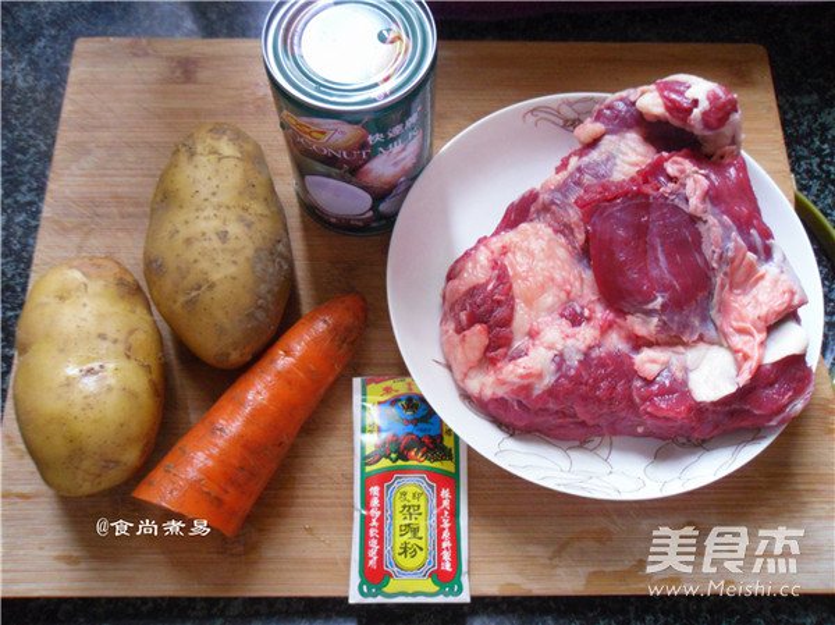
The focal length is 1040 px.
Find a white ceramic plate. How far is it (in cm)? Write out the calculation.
Location: (475, 215)
Edges: (433, 160), (700, 482)
Size in pixels = √((700 - 433)² + (482 - 160)²) = 418 px
Physical size ≈ 21.3 cm
Depth = focal length × physical size / size in pixels = 1040 × 21.3 / 418 = 53.0 cm
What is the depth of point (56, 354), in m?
0.482
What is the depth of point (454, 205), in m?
0.548
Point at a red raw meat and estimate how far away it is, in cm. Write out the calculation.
Location: (633, 284)
Edges: (514, 426), (739, 117)
Size in pixels = √((739 - 514)² + (426 - 117)²) = 382 px
Physical size ≈ 18.1 cm
Depth = focal length × physical size / size in pixels = 1040 × 18.1 / 382 = 49.3 cm
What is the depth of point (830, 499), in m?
0.514
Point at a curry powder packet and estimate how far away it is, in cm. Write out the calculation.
Location: (405, 497)
Edges: (394, 377), (416, 600)
Size in pixels = √((416 - 394)² + (600 - 377)²) = 224 px
Physical size ≈ 10.9 cm
Depth = focal length × physical size / size in pixels = 1040 × 10.9 / 224 = 50.6 cm
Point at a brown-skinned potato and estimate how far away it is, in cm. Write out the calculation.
Location: (219, 248)
Edges: (210, 125), (227, 368)
Size in pixels = √((227 - 210)² + (368 - 125)²) = 244 px
Physical size ≈ 11.7 cm
Depth = focal length × physical size / size in pixels = 1040 × 11.7 / 244 = 49.9 cm
